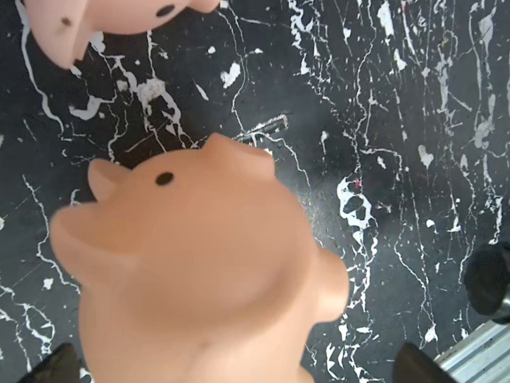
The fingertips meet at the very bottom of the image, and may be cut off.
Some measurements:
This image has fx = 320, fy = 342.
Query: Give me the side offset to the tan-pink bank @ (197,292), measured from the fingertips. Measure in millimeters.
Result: 13 mm to the left
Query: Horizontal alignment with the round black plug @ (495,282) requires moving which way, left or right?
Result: right
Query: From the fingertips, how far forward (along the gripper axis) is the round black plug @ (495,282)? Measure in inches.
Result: 1.8 in
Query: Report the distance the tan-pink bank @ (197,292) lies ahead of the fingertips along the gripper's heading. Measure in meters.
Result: 0.015 m
